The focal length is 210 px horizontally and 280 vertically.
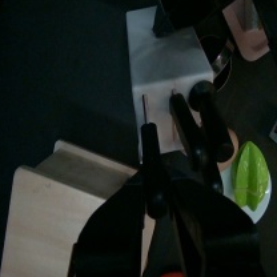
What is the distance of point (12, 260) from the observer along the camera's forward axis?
9.11 inches

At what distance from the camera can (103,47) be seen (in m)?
0.302

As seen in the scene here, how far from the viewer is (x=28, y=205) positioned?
222 mm

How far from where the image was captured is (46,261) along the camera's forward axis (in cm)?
23.1

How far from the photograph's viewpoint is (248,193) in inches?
11.30

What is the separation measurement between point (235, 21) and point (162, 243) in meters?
0.276

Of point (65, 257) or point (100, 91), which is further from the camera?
point (100, 91)

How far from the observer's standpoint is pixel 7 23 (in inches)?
11.94

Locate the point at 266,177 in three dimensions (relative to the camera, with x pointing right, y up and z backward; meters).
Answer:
(0.181, -0.042, -0.282)

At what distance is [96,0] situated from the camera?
29.4 cm

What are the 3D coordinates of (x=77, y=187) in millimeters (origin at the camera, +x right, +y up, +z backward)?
(-63, -38, -221)

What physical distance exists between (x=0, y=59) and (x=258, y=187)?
0.391 metres

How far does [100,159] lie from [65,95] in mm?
87

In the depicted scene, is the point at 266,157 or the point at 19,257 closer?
the point at 19,257

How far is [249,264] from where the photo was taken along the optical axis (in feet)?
0.226

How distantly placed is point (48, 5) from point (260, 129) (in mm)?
338

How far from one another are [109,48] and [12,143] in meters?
0.185

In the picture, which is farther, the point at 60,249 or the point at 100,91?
the point at 100,91

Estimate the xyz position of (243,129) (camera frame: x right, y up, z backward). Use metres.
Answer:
(0.161, 0.010, -0.311)

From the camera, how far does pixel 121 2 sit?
292mm

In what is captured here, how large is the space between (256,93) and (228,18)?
9.4cm
